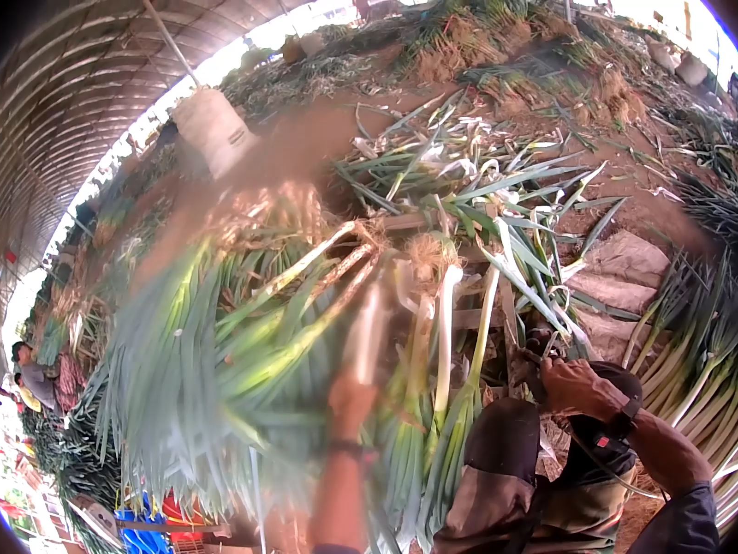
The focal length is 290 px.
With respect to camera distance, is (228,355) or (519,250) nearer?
(228,355)

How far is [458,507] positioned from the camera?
1.092 ft

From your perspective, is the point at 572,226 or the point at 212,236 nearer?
the point at 212,236

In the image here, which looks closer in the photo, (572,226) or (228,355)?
(228,355)

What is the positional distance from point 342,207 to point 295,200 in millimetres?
448

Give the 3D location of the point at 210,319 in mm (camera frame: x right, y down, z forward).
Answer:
(-304, 79, 482)

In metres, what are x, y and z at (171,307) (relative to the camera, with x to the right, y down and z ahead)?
(-0.410, 0.059, 0.485)

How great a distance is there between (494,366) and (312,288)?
56.0cm

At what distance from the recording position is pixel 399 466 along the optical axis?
1.484 feet

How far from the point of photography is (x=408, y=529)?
401mm

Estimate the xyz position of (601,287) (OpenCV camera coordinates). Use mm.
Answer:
(774, 25, 711)

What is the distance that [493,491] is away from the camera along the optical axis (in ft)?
1.00

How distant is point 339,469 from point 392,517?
0.24 metres

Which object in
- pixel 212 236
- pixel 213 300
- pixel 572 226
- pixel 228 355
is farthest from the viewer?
pixel 572 226

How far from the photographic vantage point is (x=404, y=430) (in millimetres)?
483

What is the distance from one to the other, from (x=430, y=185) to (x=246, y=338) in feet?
3.08

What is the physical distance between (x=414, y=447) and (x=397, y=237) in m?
0.70

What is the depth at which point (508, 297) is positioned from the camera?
0.58 m

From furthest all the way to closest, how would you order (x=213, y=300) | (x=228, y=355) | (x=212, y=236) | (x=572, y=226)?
(x=572, y=226), (x=212, y=236), (x=213, y=300), (x=228, y=355)

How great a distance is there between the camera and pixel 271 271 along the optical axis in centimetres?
63.6

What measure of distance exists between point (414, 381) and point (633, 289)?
32.93 inches

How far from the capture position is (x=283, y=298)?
0.58 m

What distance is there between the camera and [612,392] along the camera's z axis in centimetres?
26.4
